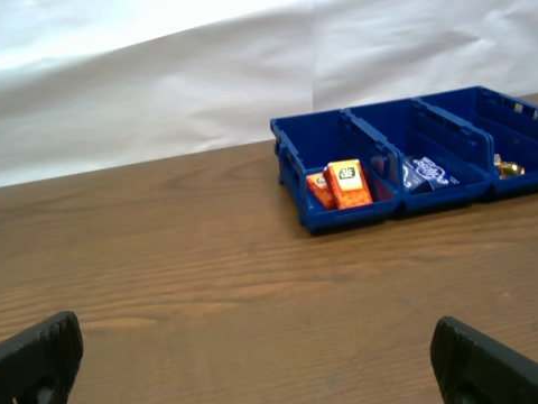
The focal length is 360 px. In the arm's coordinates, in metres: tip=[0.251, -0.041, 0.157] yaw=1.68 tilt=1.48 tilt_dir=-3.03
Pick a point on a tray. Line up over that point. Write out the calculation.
Tray: pixel (425, 127)
Going straight down, the gripper lands: below the image
Error right in the image ≈ 0.192 m
Error up in the image ≈ 0.392 m
Image right, in the arm's axes = (cos(yaw), sin(yaw)) = (cos(1.68), sin(1.68)) = (-0.109, 0.994)
Image up, in the arm's axes = (-sin(yaw), cos(yaw)) = (-0.994, -0.109)
Move = error right × image right + error up × image up = 0.192 × (-0.109, 0.994) + 0.392 × (-0.994, -0.109) = (-0.411, 0.148) m
Target = tip + move = (0.251, -0.041) + (-0.411, 0.148) = (-0.160, 0.107) m
Length of the move = √((-0.411)² + 0.148²) = 0.437 m
Lined up already (within 0.02 m)? 0.437 ≥ 0.02, so no
